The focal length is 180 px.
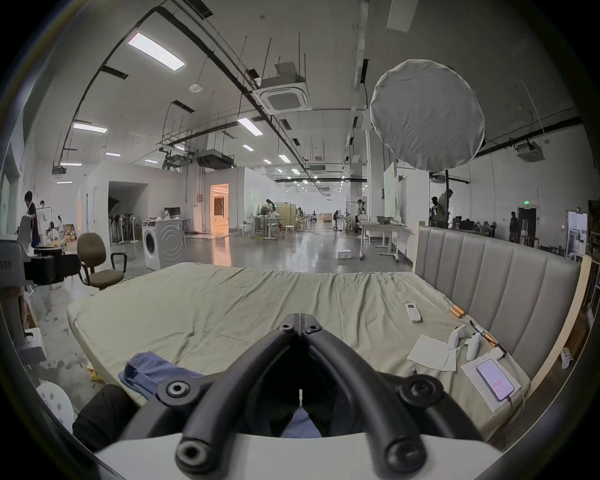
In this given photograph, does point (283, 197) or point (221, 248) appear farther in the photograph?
point (283, 197)

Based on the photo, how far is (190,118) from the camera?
210.04 inches

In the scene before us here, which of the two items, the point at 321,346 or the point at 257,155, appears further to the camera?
the point at 257,155

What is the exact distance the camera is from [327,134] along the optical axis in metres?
7.391

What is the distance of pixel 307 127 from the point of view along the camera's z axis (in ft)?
23.143

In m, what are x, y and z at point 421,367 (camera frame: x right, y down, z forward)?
(0.345, 0.365, 0.340)

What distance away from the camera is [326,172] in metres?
8.081

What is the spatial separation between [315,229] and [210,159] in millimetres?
5424

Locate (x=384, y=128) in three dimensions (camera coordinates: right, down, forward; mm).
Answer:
(631, -838, 1061)

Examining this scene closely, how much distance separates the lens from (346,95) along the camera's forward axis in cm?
466.0

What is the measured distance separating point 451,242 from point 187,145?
8.544 metres

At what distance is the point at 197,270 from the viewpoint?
1217 mm

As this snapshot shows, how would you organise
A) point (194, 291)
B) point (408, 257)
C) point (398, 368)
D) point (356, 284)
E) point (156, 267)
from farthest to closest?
point (408, 257) → point (156, 267) → point (356, 284) → point (194, 291) → point (398, 368)

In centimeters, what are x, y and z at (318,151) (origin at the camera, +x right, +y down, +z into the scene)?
(89.4, -441.0, 806.1)

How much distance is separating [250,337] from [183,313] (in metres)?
0.341

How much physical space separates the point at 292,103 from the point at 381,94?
2935mm

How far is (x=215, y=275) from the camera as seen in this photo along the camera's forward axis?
1.116 metres

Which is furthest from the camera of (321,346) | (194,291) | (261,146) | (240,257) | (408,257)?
(261,146)

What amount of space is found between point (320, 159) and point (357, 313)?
8.663m

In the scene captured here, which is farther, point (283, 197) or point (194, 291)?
point (283, 197)

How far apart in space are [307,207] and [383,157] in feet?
12.957

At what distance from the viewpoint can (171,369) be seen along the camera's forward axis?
31.3 centimetres

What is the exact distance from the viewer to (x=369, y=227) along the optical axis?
336.6cm
